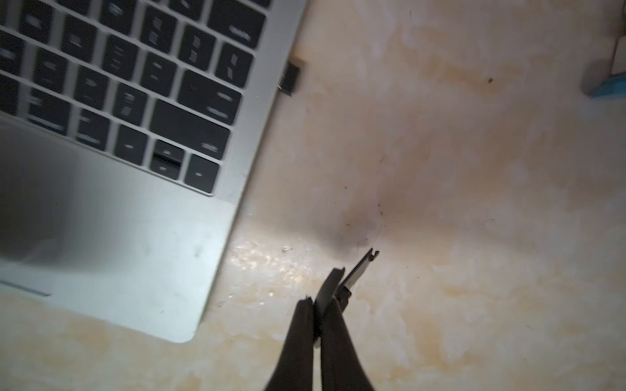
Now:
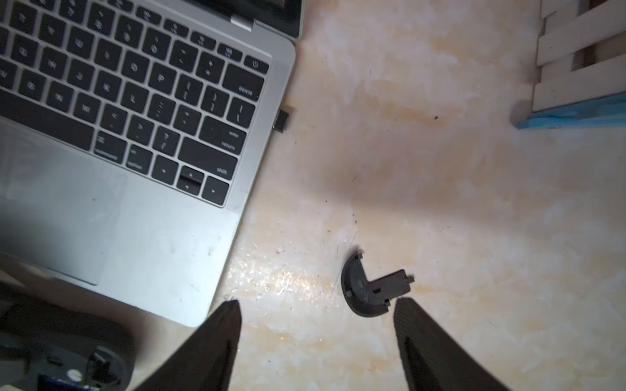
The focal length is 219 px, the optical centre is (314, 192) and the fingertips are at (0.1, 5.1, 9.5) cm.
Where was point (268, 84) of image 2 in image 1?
[271, 24]
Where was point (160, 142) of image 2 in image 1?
[120, 105]
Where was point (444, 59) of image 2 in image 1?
[508, 2]
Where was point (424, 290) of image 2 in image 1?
[458, 292]
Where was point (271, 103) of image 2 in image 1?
[276, 52]
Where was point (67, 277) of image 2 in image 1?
[9, 286]
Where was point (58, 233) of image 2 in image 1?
out of view
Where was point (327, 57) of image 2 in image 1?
out of view
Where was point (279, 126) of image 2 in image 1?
[287, 86]
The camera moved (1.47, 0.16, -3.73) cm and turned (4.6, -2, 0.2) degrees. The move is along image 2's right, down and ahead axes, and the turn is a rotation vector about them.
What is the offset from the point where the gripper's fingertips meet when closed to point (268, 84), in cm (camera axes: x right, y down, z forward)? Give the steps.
Same point in image 1: (271, 24)
Lens distortion: small
With the camera's turn undone = (271, 24) rotated by (-4.6, 2, -0.2) degrees = (281, 51)
Disparity in y = 51 - 84 = -33 px
Pixels from centre = 51 - 192 = -141 px
Depth = (focal length * move down - pixels from centre * move ahead) / disparity = (219 * 0.16 - (-141) * (-3.73)) / (-33) = (35.04 - 525.93) / (-33) = -490.89 / (-33) = 14.9 cm
Right of the camera ≈ -3.2 cm
Down from the camera ≈ -6.9 cm
From the fingertips = (right, down, depth) - fingertips = (-3.2, -6.9, 14.9) - (0.1, 5.1, 9.5) = (-3.3, -12.0, 5.4) cm
Would closing now pinch that exact spot? no
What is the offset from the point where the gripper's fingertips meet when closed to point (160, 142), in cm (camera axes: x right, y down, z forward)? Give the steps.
Same point in image 1: (120, 105)
Lens distortion: small
With the camera's turn undone = (120, 105) rotated by (-4.6, 2, -0.2) degrees = (138, 128)
Disparity in x = 138 - 160 = -22 px
Pixels from centre = 138 - 314 = -176 px
Depth = (focal length * move right - pixels from centre * move ahead) / disparity = (219 * 1.47 - (-176) * (-3.73)) / (-22) = (321.93 - 656.48) / (-22) = -334.55 / (-22) = 15.2 cm
Right of the camera ≈ -10.8 cm
Down from the camera ≈ -3.3 cm
From the fingertips = (right, down, depth) - fingertips = (-10.8, -3.3, 15.2) - (0.1, 5.1, 9.5) = (-10.9, -8.4, 5.7) cm
Would closing now pinch that exact spot? no
